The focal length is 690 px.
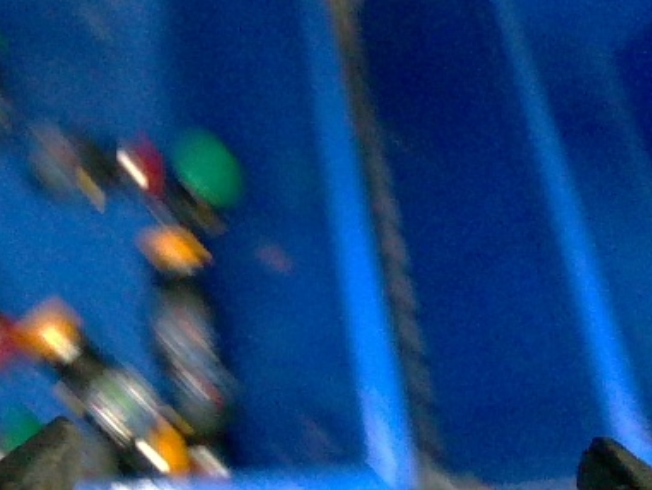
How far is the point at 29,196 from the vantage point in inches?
16.02

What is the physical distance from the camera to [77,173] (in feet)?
1.40

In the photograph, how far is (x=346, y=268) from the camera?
31.0 centimetres

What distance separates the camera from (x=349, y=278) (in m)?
0.31

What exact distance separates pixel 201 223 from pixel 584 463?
361mm

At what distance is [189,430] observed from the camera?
1.219 ft

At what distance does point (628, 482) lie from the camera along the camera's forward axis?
8.7 cm

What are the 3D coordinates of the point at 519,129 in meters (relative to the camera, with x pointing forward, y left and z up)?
(0.427, -0.115, 0.068)

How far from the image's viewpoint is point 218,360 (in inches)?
15.69

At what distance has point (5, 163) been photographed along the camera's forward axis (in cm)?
41.2

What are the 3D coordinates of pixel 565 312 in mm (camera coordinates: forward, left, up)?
(377, -128, -37)

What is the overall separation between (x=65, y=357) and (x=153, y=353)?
0.168 feet

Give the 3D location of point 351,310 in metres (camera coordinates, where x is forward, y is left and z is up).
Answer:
(0.299, -0.011, -0.029)

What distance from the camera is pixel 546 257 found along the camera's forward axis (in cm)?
39.4
